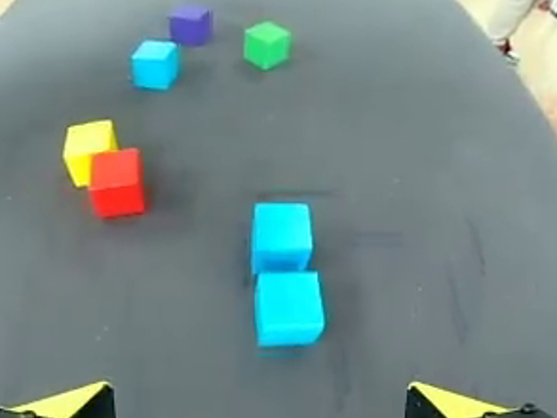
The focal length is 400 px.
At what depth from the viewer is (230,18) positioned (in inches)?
15.98

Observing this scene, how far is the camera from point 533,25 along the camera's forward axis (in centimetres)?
257.4

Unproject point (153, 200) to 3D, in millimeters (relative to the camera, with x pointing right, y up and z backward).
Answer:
(-81, 6, -252)

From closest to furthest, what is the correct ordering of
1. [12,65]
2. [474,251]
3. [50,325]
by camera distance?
[50,325]
[474,251]
[12,65]

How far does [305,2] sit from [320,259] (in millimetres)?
354

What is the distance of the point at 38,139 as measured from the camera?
0.905 feet

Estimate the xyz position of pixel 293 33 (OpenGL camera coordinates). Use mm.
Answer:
(16, 187, -398)

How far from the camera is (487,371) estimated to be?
20.5 cm

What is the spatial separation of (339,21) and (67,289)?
0.39m

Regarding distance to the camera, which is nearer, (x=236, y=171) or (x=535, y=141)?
(x=236, y=171)

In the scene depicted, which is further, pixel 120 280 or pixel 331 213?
pixel 331 213

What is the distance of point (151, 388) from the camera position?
18.2 centimetres

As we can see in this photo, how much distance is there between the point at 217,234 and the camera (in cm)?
24.2

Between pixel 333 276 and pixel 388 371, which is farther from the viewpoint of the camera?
pixel 333 276

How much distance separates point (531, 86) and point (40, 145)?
94.43 inches

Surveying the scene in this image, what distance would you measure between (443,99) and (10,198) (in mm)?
383

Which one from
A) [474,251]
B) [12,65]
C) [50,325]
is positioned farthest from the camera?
[12,65]

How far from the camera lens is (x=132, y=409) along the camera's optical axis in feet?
0.57

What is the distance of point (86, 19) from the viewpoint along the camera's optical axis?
39.2cm

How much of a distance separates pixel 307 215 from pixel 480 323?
13.0 centimetres

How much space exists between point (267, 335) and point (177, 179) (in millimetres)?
128

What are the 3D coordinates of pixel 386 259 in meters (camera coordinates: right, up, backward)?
(0.068, -0.031, -0.245)

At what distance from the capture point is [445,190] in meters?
0.29
